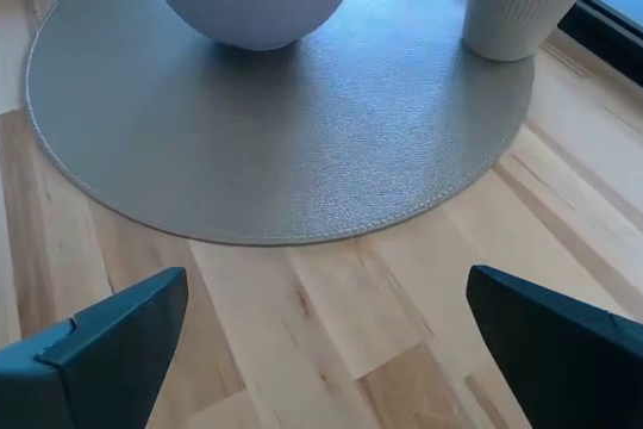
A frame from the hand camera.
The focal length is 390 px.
To center the cup seen at <509, 25> on the gripper's axis, what sideways and vertical motion is required?
Right: 120 millimetres, up: 83 millimetres
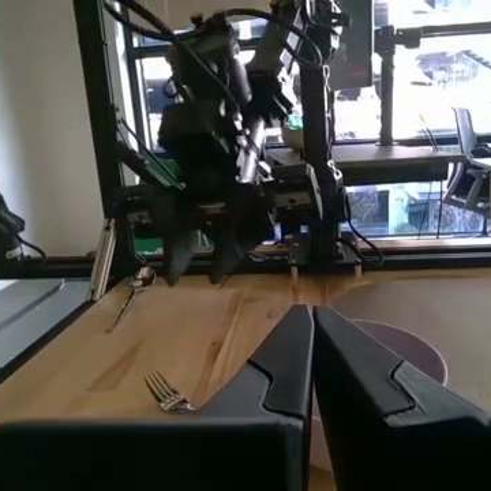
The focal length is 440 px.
To center the utensil seen at <173, 403> on the gripper's axis, what sideways and vertical motion is required?
Left: 106 millimetres, down: 227 millimetres
